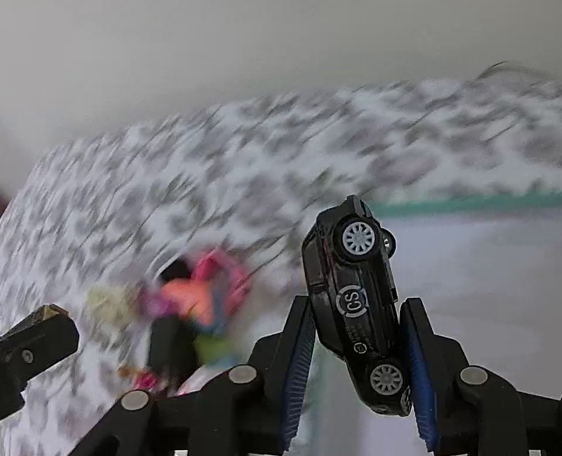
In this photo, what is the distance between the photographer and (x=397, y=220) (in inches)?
11.94

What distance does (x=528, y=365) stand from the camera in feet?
0.66

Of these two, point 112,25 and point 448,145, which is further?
point 112,25

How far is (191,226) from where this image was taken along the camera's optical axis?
41.1 centimetres

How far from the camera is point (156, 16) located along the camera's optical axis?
48.6 cm

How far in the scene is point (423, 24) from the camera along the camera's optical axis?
39.0 centimetres

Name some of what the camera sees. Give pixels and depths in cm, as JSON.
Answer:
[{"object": "green-edged tray", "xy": [483, 200], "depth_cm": 26.4}, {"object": "floral blanket", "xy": [465, 127], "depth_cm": 35.1}, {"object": "black toy car", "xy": [356, 306], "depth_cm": 10.5}]

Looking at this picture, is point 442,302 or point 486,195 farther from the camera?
point 486,195

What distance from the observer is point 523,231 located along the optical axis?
258mm

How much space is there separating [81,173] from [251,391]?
67.0 centimetres

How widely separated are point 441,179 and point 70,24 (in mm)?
696

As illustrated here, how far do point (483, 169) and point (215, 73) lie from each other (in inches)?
17.02

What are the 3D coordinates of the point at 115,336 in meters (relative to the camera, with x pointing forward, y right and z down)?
(0.358, -0.186, 0.118)

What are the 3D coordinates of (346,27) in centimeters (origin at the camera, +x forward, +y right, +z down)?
(42.8, 7.8, -27.0)

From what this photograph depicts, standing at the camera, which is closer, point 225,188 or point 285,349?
point 285,349

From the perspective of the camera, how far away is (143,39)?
52.6 centimetres

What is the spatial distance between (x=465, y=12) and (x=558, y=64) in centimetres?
15.8

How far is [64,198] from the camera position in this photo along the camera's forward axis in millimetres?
586
